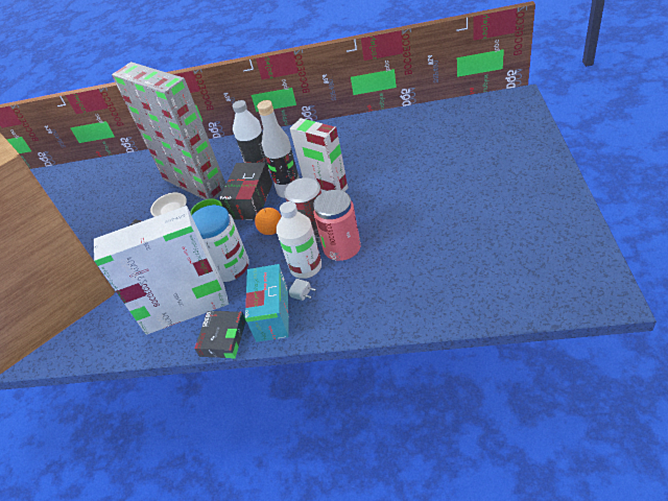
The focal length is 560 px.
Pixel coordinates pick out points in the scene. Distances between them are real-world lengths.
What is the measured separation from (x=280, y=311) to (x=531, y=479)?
3.022 feet

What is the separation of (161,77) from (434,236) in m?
0.653

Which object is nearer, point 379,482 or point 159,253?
point 159,253

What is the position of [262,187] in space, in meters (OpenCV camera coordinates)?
(-0.163, -0.144, 1.271)

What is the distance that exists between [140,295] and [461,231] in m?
0.630

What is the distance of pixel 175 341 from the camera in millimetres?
1054

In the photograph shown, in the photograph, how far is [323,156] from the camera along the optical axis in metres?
1.182

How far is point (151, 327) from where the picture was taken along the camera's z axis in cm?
106.8

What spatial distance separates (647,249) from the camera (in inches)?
75.63

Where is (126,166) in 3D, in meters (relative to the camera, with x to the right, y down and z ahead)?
(-0.565, -0.230, 1.495)

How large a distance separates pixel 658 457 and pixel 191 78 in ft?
5.085

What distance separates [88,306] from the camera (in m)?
1.136

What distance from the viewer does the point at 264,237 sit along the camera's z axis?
1.211 metres

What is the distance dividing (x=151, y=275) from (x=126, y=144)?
0.806 meters

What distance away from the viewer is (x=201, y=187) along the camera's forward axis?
51.09 inches

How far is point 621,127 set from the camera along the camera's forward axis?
7.730 feet

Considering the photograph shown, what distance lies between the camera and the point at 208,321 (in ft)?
3.403

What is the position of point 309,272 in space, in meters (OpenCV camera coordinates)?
(-0.049, 0.044, 1.103)

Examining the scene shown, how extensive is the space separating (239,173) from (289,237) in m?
0.318
